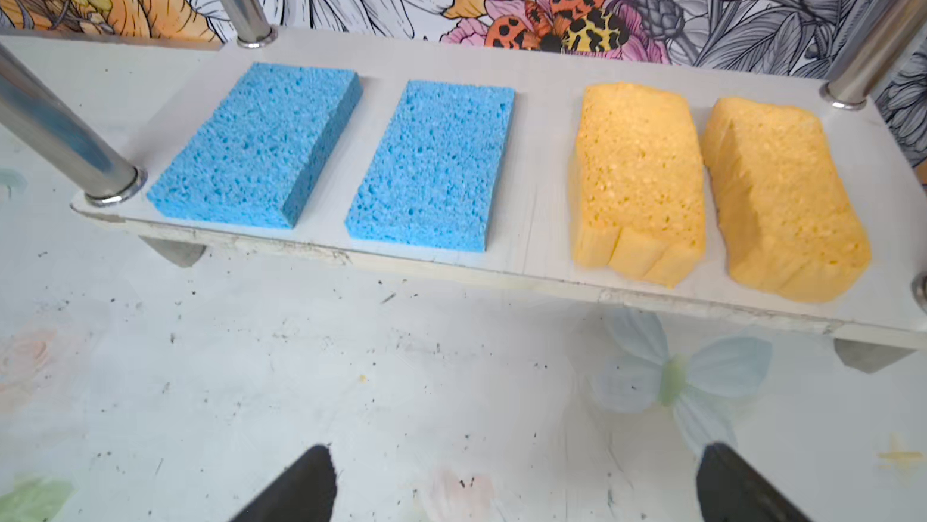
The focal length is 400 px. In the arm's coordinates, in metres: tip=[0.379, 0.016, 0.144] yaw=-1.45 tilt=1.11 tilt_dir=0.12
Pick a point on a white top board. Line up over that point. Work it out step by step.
White top board: pixel (876, 312)
Where the gripper would land: (514, 519)
Error right in the image ≈ 0.179 m
Error up in the image ≈ 0.074 m
Image right, in the arm's axes = (cos(yaw), sin(yaw)) = (cos(-1.45), sin(-1.45)) = (0.121, -0.993)
Image up, in the arm's axes = (-sin(yaw), cos(yaw)) = (0.993, 0.121)
Move = error right * image right + error up * image up = 0.179 * (0.121, -0.993) + 0.074 * (0.993, 0.121) = (0.095, -0.169) m
Goal = tip + move = (0.379, 0.016) + (0.095, -0.169) = (0.474, -0.153) m
Length of the move = sqrt(0.095^2 + (-0.169)^2) = 0.194 m
Lined up before the move (within 0.02 m)? 0.194 >= 0.02, so no
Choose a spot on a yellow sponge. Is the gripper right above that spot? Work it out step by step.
Yellow sponge: pixel (637, 161)
Where the gripper would land: (514, 519)
Error right in the image ≈ 0.065 m
Error up in the image ≈ 0.137 m
Image right, in the arm's axes = (cos(yaw), sin(yaw)) = (cos(-1.45), sin(-1.45)) = (0.121, -0.993)
Image up, in the arm's axes = (-sin(yaw), cos(yaw)) = (0.993, 0.121)
Move = error right * image right + error up * image up = 0.065 * (0.121, -0.993) + 0.137 * (0.993, 0.121) = (0.144, -0.048) m
Goal = tip + move = (0.379, 0.016) + (0.144, -0.048) = (0.523, -0.032) m
Length of the move = sqrt(0.144^2 + (-0.048)^2) = 0.152 m
Lined up (within 0.02 m)? 0.152 >= 0.02, so no
